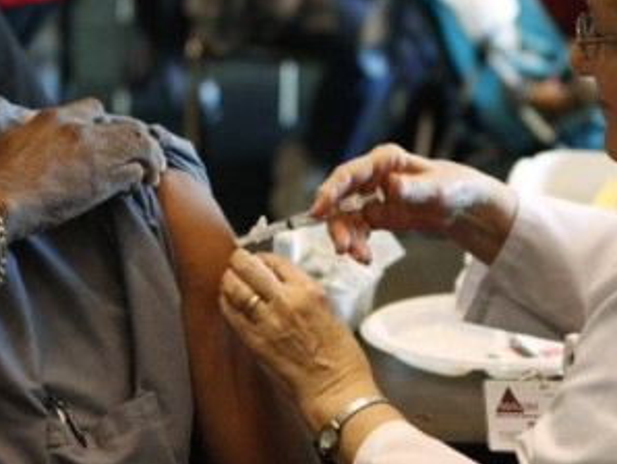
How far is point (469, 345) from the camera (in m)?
2.367
